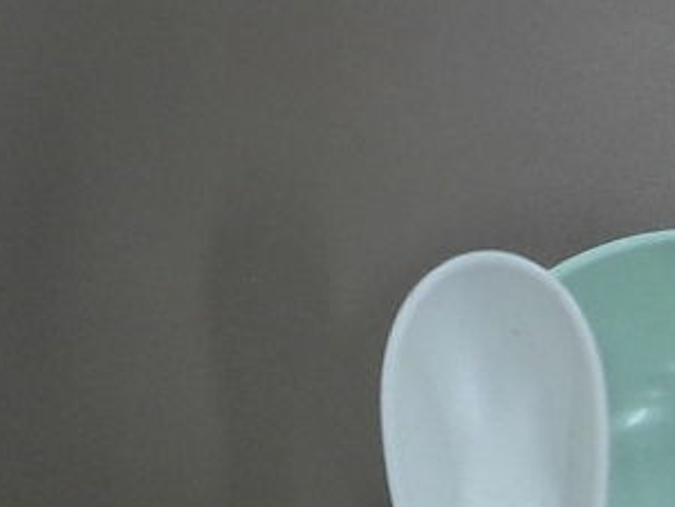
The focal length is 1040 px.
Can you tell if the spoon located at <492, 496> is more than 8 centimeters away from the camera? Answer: Yes
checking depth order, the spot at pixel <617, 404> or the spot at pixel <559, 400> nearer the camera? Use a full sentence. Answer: Looking at the spot at pixel <617, 404> and the spot at pixel <559, 400>, the camera sits closer to the spot at pixel <559, 400>.
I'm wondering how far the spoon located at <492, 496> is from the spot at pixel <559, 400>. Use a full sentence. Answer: The distance separating the spot at pixel <559, 400> and the spoon located at <492, 496> is roughly 2.2 centimeters.
